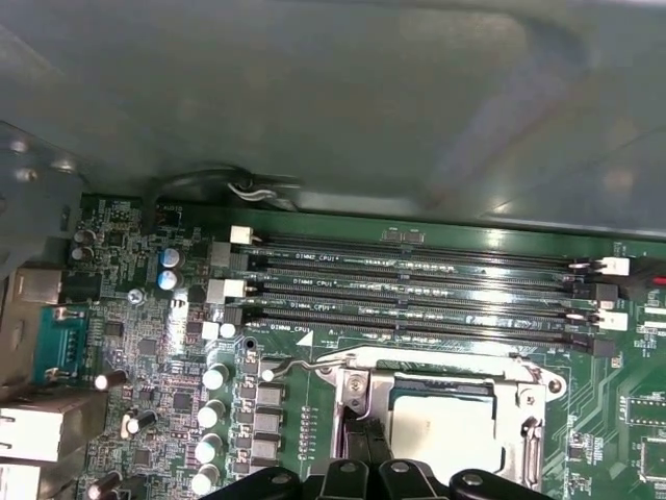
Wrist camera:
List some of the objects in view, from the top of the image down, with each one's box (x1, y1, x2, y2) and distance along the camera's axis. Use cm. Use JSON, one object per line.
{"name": "green motherboard", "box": [56, 196, 666, 500], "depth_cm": 17.2}
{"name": "silver cylindrical capacitor", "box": [73, 229, 96, 246], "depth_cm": 17.2}
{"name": "black RAM slot", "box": [265, 233, 571, 271], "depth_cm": 17.1}
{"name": "silver cylindrical capacitor", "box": [71, 247, 95, 262], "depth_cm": 17.2}
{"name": "silver cylindrical capacitor", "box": [159, 248, 184, 269], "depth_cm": 16.6}
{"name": "black RAM slot", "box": [262, 268, 570, 299], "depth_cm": 16.9}
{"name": "silver cylindrical capacitor", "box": [157, 269, 183, 291], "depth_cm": 16.5}
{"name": "black RAM slot", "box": [260, 293, 566, 322], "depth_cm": 16.9}
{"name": "silver cylindrical capacitor", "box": [219, 323, 236, 340], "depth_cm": 16.5}
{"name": "silver cylindrical capacitor", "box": [202, 364, 229, 391], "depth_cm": 16.3}
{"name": "silver cylindrical capacitor", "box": [95, 370, 128, 391], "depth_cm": 16.0}
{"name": "silver cylindrical capacitor", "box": [197, 399, 226, 428], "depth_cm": 16.2}
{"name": "silver cylindrical capacitor", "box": [127, 410, 157, 434], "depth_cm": 16.3}
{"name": "silver cylindrical capacitor", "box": [195, 433, 223, 464], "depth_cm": 16.1}
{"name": "silver cylindrical capacitor", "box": [191, 464, 220, 496], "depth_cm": 16.0}

